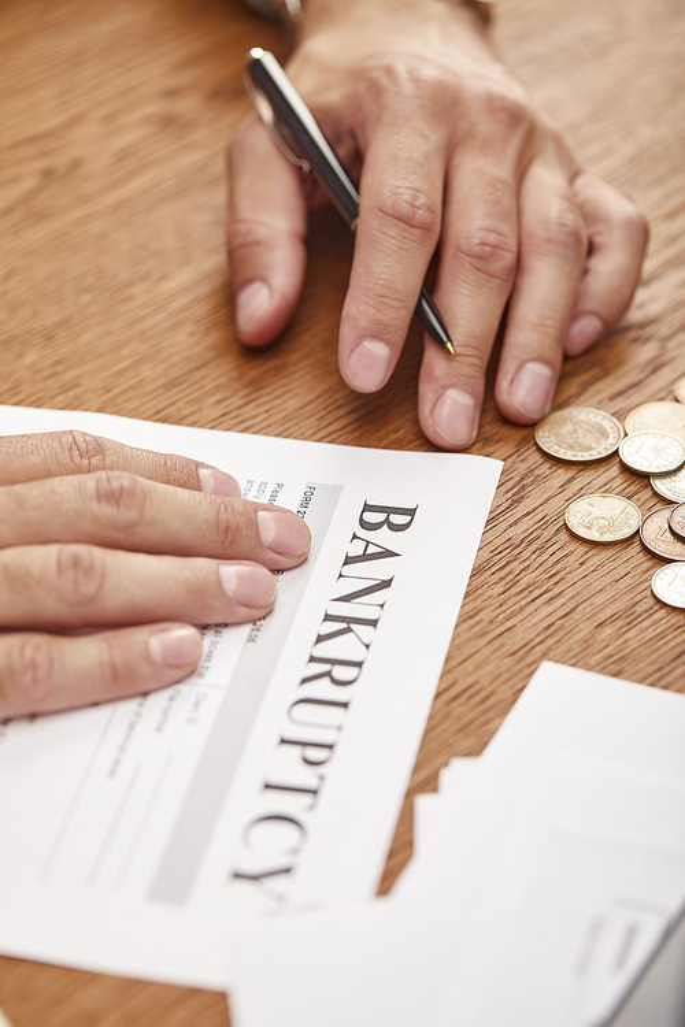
> Which sits further from the lens, pixel 571,694 or the black pen @ 317,156?
black pen @ 317,156
> Which sits further from the lens, pixel 47,270 or pixel 136,574?
pixel 47,270
> From this vantage point, how far off is pixel 328,663, in cm?
36.7
> Measure the straight-line distance from the black pen @ 317,156 to pixel 47,270. Report lengths in cm.
9.5
